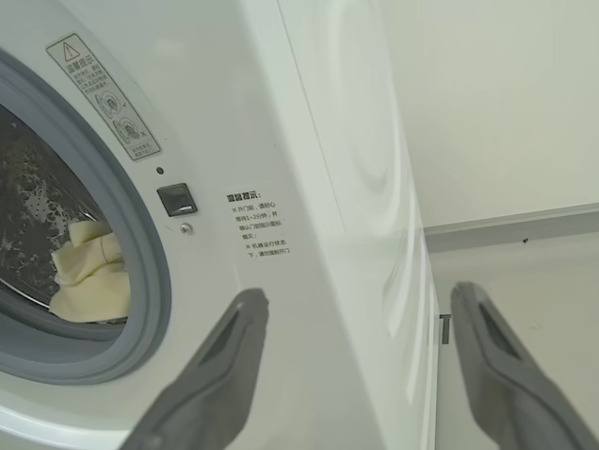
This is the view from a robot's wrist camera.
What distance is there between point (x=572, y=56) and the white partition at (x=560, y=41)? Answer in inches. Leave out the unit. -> 1.3
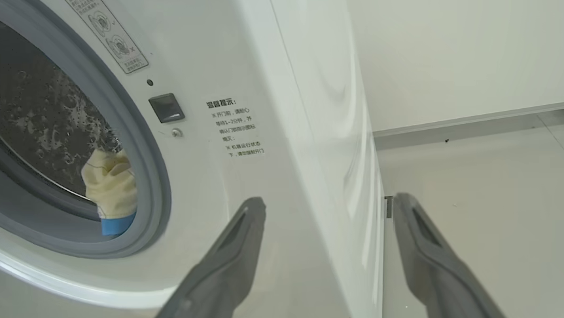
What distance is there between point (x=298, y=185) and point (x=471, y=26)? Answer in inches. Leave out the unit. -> 26.8
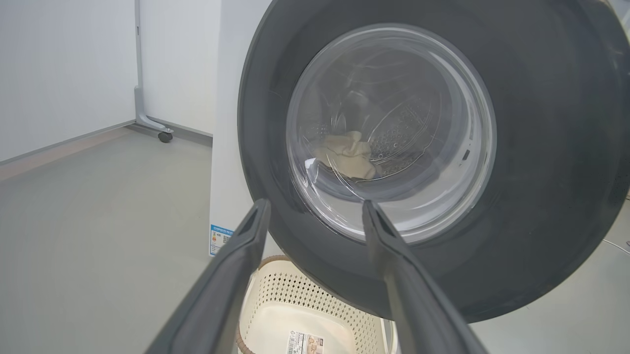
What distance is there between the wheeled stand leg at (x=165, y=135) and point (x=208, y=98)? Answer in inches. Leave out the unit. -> 13.7
